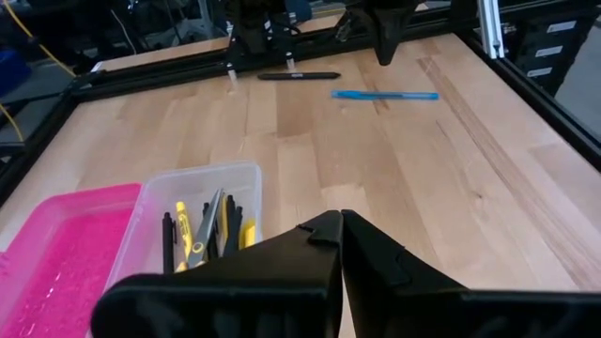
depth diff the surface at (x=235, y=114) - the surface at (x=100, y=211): 10.2 cm.
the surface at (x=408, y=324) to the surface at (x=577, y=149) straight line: 40.2 cm.
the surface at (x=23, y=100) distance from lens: 238.7 cm.
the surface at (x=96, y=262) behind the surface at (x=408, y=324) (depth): 26.8 cm.
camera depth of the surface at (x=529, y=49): 55.3 cm.
